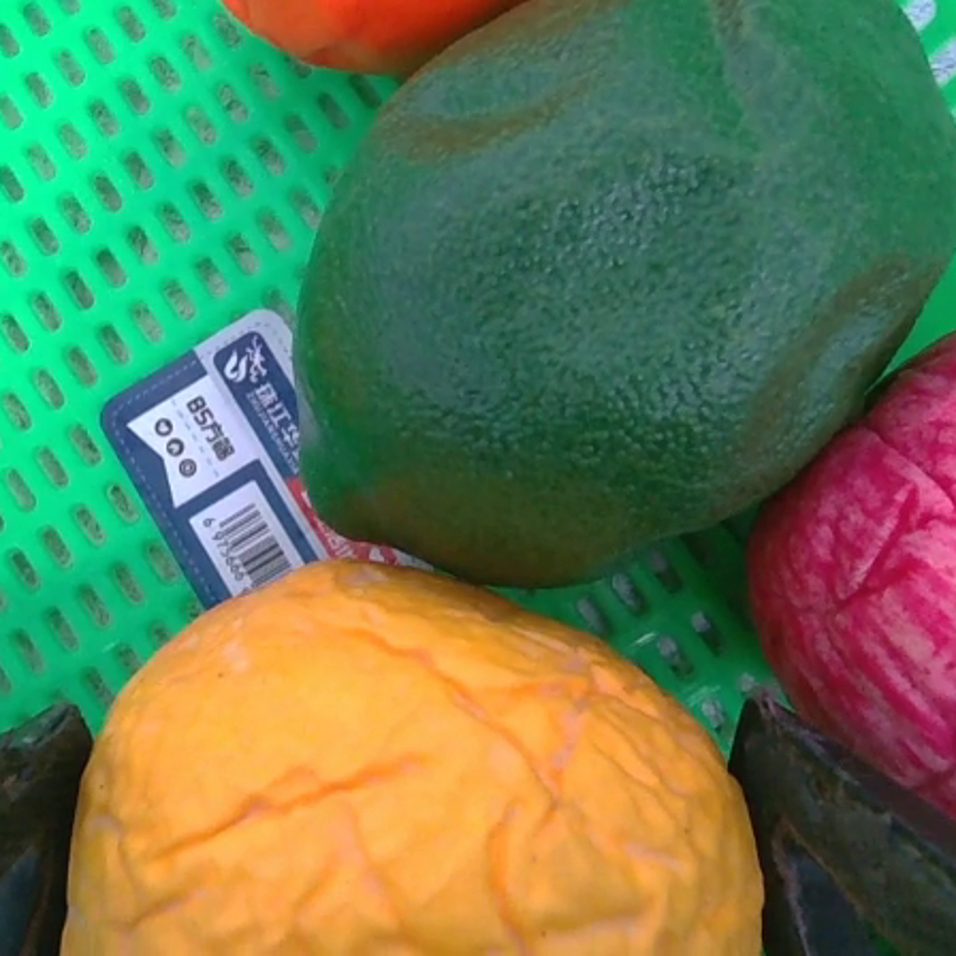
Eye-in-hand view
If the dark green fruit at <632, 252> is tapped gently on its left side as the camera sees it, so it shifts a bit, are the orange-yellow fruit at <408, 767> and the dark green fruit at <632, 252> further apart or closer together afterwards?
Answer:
further apart
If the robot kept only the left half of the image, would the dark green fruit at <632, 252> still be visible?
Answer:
no
